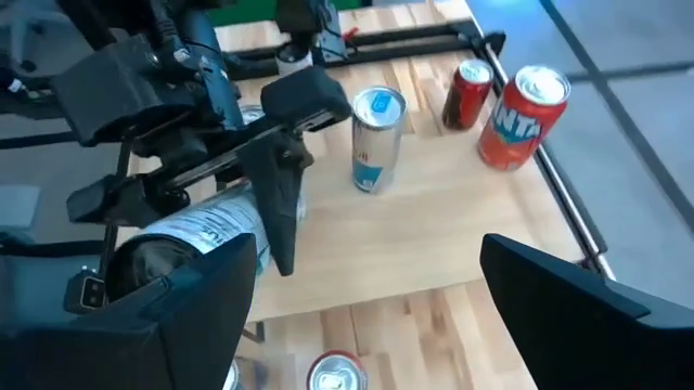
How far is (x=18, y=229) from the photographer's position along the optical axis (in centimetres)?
63.4

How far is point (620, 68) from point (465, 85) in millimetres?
1868

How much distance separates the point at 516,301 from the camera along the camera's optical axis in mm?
89

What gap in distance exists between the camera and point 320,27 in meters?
0.65

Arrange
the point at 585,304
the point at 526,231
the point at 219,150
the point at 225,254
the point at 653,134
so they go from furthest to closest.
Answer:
the point at 653,134
the point at 526,231
the point at 219,150
the point at 225,254
the point at 585,304

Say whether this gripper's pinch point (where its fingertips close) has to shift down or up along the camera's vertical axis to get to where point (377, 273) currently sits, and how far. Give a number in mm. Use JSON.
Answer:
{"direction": "down", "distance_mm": 74}

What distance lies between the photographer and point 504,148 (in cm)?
41.3

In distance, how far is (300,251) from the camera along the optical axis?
40.9cm

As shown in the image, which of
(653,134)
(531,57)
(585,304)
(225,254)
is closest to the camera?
(585,304)

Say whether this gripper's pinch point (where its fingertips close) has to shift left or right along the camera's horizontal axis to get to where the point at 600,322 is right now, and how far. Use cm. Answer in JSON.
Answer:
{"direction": "right", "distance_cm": 3.7}

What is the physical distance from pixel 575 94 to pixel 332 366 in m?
1.95

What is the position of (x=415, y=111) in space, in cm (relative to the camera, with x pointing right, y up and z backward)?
(14.1, 15.8, -69.2)

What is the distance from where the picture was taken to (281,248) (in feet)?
0.68

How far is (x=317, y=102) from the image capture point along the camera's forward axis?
196 millimetres

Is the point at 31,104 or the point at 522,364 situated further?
the point at 31,104

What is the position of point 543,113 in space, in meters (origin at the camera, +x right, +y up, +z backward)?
(0.202, 0.079, -0.353)

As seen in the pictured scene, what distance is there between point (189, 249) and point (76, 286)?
0.47 m

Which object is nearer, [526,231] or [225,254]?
[225,254]

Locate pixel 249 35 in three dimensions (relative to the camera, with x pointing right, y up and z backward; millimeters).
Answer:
(-217, 360, -806)

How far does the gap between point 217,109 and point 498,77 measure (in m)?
0.64

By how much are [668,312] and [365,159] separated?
316 millimetres

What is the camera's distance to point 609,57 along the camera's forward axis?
1889 millimetres

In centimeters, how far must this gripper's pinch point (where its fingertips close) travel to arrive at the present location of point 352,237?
30.8

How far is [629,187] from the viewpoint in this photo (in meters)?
1.51

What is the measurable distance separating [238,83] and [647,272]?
160.2 cm

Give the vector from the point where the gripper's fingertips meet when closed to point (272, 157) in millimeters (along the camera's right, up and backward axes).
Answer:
(-52, 38, -94)
